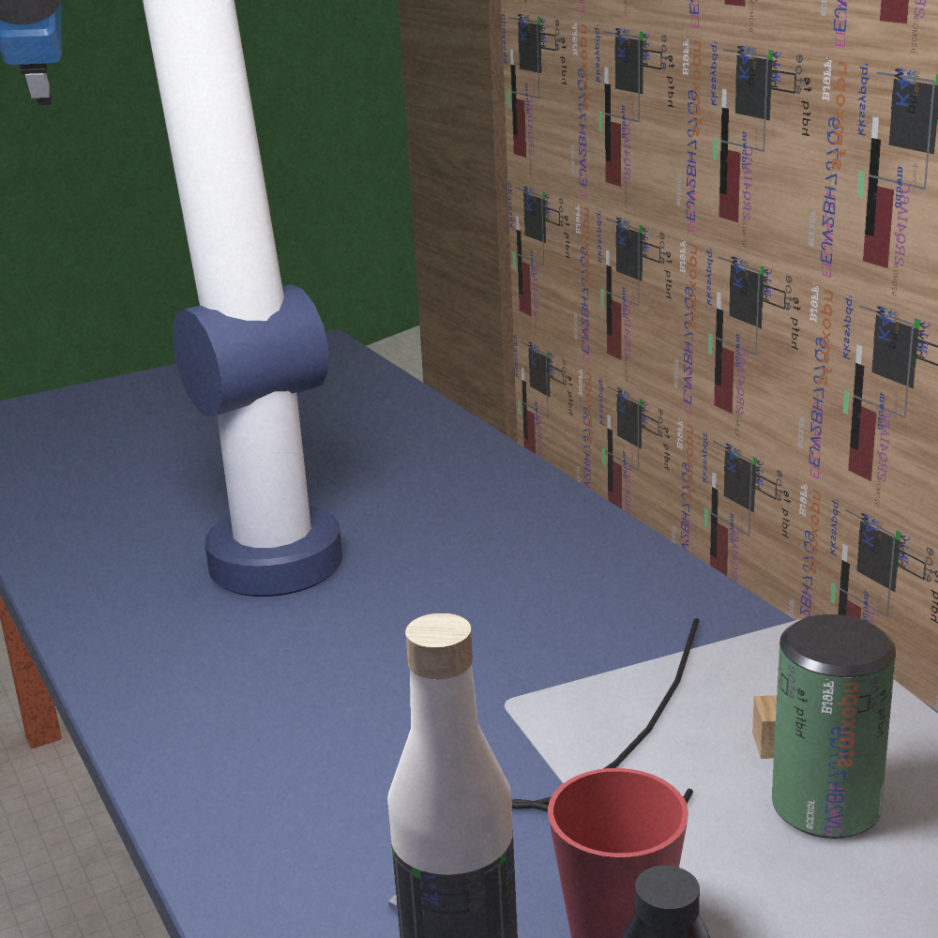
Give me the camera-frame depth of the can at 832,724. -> 79.7 centimetres.
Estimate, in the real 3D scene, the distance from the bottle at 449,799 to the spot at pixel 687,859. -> 24.1 centimetres.
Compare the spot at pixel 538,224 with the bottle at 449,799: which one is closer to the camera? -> The bottle at 449,799.
